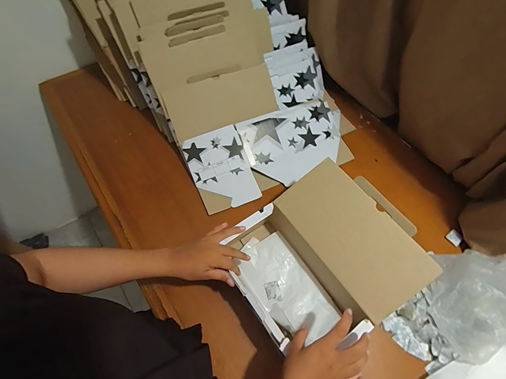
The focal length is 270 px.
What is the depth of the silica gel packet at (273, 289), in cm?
54.9
